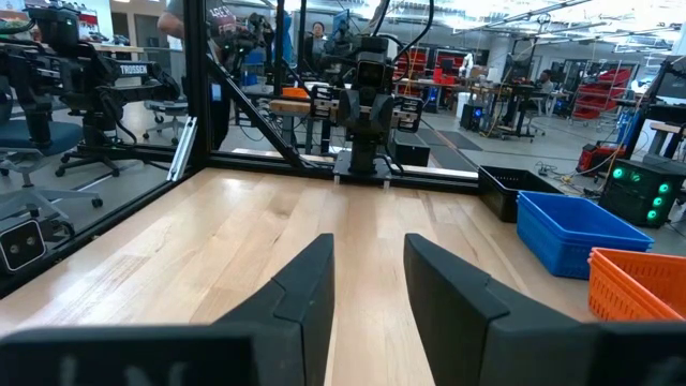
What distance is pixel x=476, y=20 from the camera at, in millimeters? 4226 mm
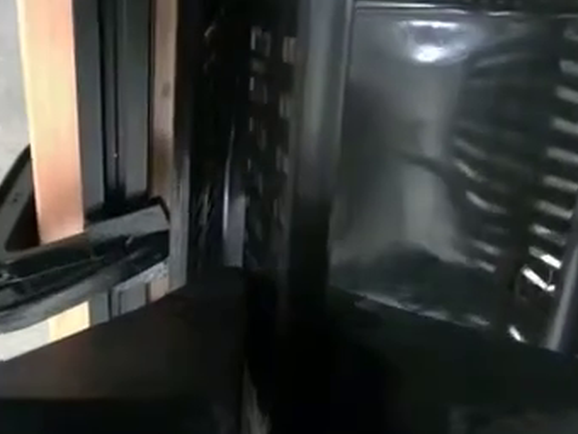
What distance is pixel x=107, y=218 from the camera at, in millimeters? 154 mm
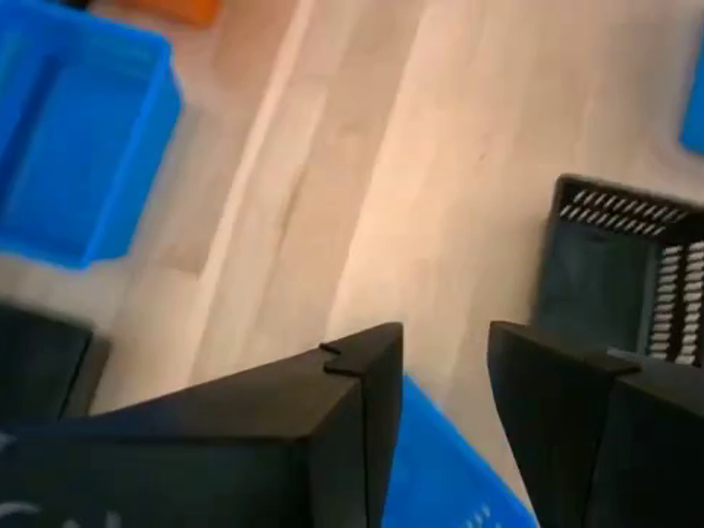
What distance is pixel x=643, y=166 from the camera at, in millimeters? 333 mm
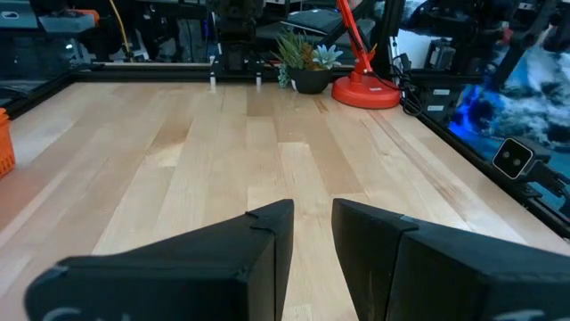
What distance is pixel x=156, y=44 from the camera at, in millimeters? 2616 mm
